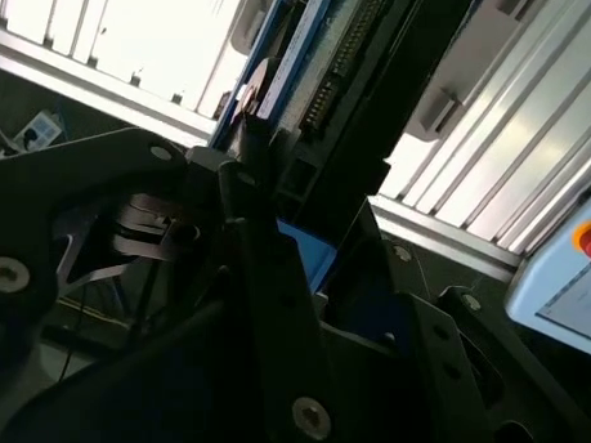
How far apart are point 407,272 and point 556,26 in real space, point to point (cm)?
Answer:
about 40.8cm
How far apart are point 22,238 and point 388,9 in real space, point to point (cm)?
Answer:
about 8.9cm
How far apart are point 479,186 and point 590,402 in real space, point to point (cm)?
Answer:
about 172.6cm
